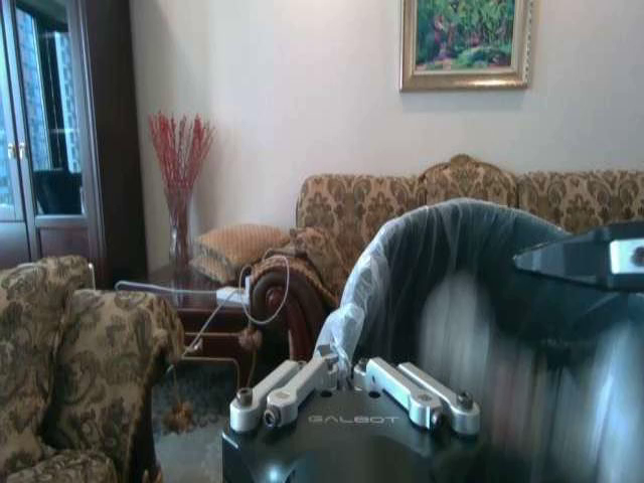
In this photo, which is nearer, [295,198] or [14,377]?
[14,377]

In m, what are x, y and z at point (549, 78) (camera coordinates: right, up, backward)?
(1.435, 0.794, -2.077)

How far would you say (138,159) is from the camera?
7.456 feet

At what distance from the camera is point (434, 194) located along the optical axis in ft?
6.222

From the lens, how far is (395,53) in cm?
213.0

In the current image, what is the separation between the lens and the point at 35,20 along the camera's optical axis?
1871 mm

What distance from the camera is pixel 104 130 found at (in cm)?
196.1

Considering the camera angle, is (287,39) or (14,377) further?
(287,39)

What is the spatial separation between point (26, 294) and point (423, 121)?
2058 mm

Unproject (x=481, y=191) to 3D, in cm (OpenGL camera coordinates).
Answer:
(88.0, 22.3, -184.1)

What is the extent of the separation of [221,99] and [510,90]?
191.1 cm

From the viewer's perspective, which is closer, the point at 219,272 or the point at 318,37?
the point at 219,272

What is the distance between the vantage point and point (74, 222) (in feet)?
6.439

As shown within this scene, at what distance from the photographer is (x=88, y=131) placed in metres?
1.881

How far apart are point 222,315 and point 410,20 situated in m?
1.756

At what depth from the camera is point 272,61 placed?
2189mm

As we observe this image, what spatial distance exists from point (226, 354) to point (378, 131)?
55.90 inches
